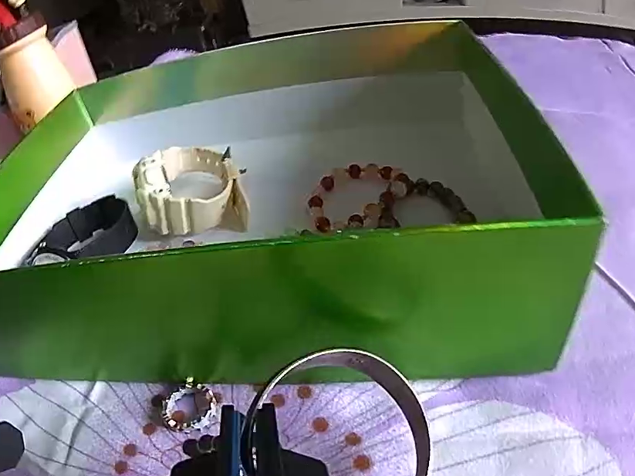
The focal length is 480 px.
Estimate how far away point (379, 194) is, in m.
0.25
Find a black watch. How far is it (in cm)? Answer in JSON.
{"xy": [104, 237], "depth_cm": 24.8}
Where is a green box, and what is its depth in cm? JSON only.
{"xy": [443, 299], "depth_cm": 13.3}
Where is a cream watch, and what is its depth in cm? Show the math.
Pixel: (173, 215)
Opposite edges: (136, 194), (242, 186)
Apparent span = √((242 - 136)² + (194 - 186)²) = 106 px
Physical span ≈ 5.9 cm
Depth = focal length · physical span / apparent span = 480 · 5.9 / 106 = 26.7 cm
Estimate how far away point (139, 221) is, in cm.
28.7
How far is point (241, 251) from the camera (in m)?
0.13
